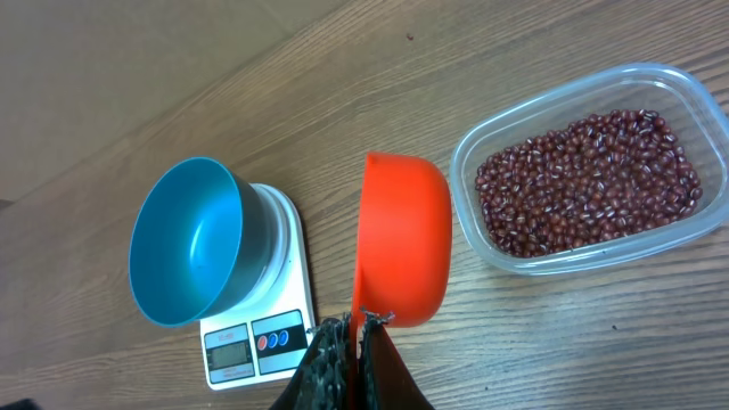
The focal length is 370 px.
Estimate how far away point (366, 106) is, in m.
0.421
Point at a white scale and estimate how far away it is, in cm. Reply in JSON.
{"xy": [254, 336], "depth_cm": 39.1}
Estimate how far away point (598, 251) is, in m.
0.220
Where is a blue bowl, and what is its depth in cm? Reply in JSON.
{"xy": [201, 235], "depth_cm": 43.6}
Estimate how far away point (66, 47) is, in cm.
48.5
